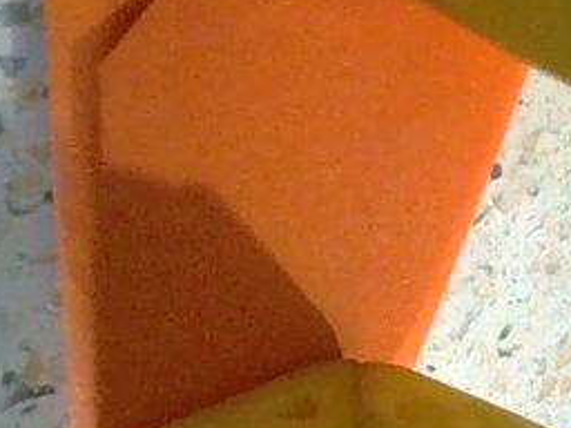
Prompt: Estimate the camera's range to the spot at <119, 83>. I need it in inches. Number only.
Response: 2.8

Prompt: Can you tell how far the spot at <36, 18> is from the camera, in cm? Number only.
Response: 6.8

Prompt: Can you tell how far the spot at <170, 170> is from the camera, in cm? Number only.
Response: 7.6

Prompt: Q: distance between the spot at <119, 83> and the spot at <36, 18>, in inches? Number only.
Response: 0.3

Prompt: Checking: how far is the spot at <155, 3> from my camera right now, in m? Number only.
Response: 0.070

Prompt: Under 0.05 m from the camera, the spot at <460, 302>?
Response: no

